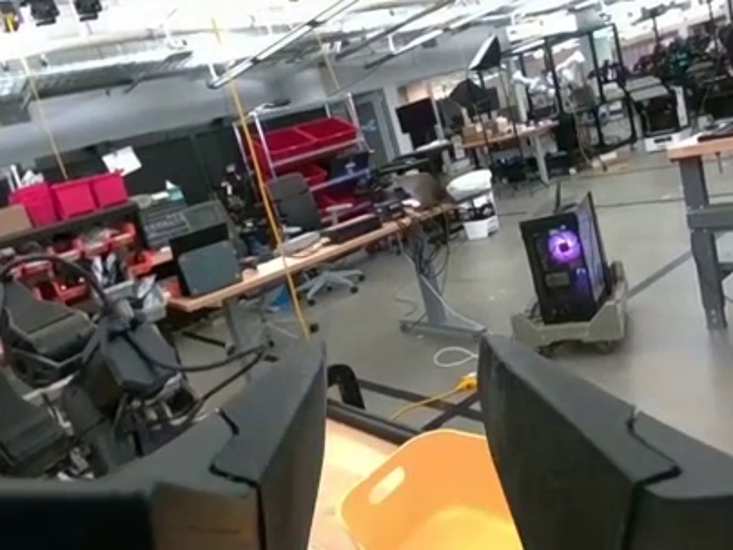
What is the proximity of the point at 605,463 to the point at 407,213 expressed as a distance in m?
3.063

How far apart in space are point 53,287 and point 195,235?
60.4 centimetres

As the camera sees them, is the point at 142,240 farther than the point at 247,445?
Yes

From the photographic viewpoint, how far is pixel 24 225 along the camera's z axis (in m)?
2.061

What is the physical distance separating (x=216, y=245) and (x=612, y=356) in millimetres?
1836

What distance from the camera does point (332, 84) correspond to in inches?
209.89

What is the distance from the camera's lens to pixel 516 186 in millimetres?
5750

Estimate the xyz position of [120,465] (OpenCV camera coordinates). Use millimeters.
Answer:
(-225, 174, 527)

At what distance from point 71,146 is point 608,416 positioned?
545.7 centimetres

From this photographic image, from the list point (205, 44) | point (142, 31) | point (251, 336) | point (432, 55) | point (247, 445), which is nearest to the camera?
point (247, 445)

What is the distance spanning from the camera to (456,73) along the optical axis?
565.1 centimetres

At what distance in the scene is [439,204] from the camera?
3.287m

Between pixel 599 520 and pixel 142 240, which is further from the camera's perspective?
pixel 142 240

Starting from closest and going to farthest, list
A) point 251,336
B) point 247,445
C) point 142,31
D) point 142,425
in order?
1. point 247,445
2. point 142,425
3. point 251,336
4. point 142,31

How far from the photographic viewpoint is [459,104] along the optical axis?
5.359 metres

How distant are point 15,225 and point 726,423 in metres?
2.560

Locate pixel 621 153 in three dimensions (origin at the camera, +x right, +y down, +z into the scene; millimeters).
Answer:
(2344, -1125, 5446)

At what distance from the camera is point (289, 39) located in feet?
16.846

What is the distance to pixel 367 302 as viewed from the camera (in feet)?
14.949

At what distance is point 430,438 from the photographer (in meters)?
0.560

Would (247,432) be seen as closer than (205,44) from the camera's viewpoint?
Yes

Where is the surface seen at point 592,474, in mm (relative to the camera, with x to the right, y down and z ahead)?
(26, 23, 68)

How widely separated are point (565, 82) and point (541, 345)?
3467mm
